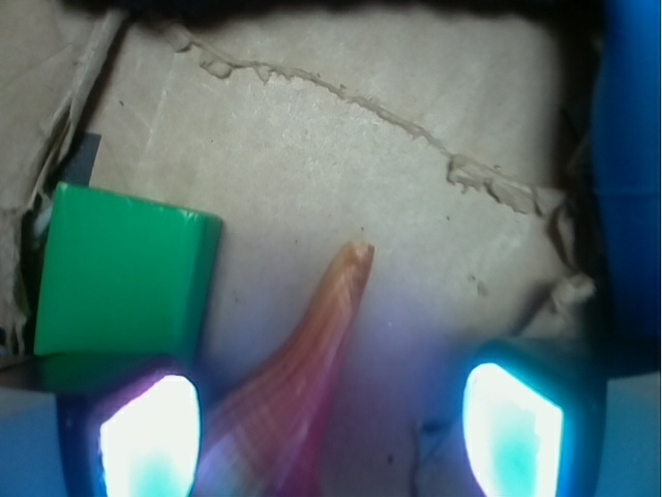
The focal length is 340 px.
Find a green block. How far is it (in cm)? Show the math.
Pixel: (129, 261)
Endpoints: (43, 267), (206, 298)
Size in the image = √((206 − 43)² + (298 − 267)²) = 166 px
Real size ≈ 3.3 cm
Distance from the camera = focal length × real size ÷ size in the image = 340 × 3.3 ÷ 166 = 6.8 cm
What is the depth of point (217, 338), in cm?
7.4
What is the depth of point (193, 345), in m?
0.072
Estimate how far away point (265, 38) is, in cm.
7.2
